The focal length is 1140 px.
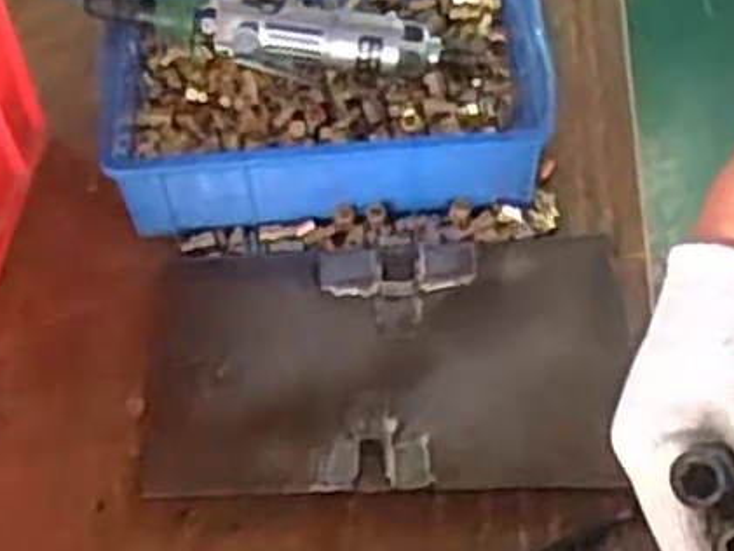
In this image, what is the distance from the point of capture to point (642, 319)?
0.739m

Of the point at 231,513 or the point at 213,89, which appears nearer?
the point at 231,513

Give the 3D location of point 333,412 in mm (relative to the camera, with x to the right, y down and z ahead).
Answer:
(-20, 84, 690)

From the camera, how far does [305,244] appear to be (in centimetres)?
77.7

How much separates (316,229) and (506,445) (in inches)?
8.07

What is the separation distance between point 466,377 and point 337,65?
245 millimetres

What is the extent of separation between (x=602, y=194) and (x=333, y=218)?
0.188 m

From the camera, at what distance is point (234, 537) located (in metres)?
0.651

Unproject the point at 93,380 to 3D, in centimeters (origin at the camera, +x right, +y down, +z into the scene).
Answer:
(-17.3, 6.7, 71.9)

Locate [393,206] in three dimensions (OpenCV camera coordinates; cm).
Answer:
(1.8, -4.6, 77.2)

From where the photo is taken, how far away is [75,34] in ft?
3.068

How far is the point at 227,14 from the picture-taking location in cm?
78.4

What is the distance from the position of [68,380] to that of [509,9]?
15.90 inches

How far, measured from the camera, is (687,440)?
1.429ft

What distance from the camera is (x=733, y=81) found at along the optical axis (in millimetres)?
2008

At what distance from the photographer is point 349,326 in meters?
0.721

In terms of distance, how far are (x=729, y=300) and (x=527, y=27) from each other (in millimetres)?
411

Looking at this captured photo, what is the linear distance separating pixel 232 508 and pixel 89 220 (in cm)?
24.2

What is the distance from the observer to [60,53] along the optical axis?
3.062ft

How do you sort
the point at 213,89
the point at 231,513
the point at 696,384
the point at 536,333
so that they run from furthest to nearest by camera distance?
the point at 213,89 > the point at 536,333 > the point at 231,513 > the point at 696,384

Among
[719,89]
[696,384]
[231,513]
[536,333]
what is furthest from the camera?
[719,89]

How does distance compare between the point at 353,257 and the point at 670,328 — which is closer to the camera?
the point at 670,328

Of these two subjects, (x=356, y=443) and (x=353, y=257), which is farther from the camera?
(x=353, y=257)
